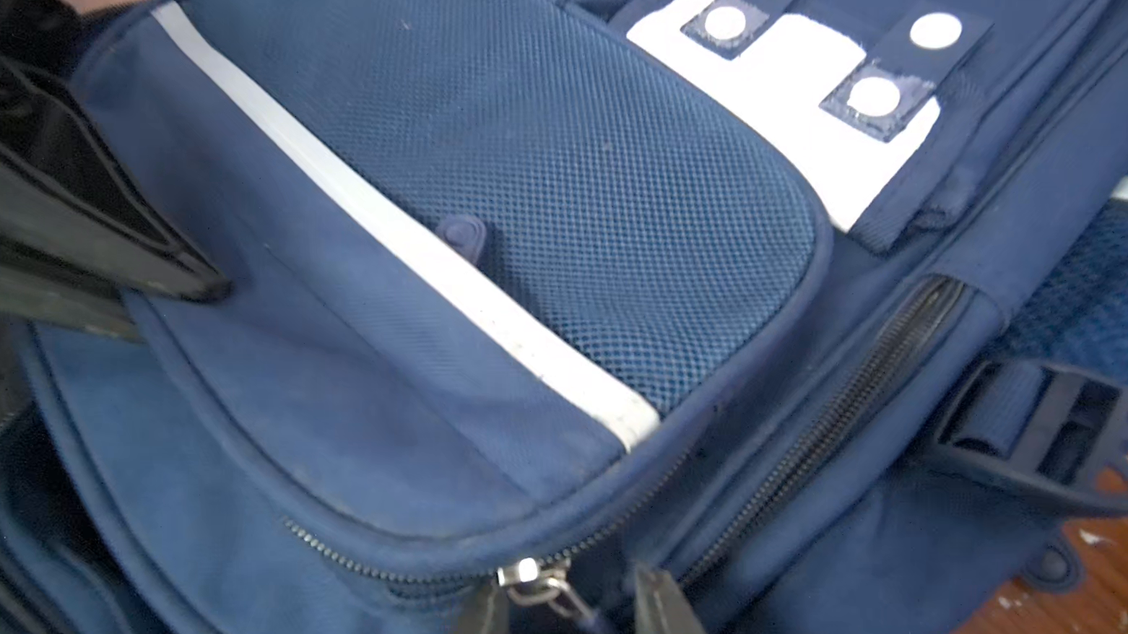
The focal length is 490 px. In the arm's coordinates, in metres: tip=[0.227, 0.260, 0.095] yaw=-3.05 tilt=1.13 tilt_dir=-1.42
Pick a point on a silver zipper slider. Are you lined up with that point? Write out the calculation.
Silver zipper slider: pixel (526, 575)
Where the gripper would land if lowered straight down: (538, 597)
Gap right in the image: about -0.003 m
Gap up in the image: about 0.003 m
Image right, in the arm's axes = (cos(yaw), sin(yaw)) = (cos(-3.05), sin(-3.05)) = (-0.996, -0.091)
Image up, in the arm's axes = (-sin(yaw), cos(yaw)) = (0.091, -0.996)
Move = gap right * image right + gap up * image up = -0.003 * (-0.996, -0.091) + 0.003 * (0.091, -0.996) = (0.003, -0.003) m
Target = tip + move = (0.227, 0.260) + (0.003, -0.003) = (0.230, 0.257) m
Length of the move = sqrt(0.003^2 + (-0.003)^2) = 0.004 m
Lined up (within 0.02 m)? 0.004 < 0.02, so yes
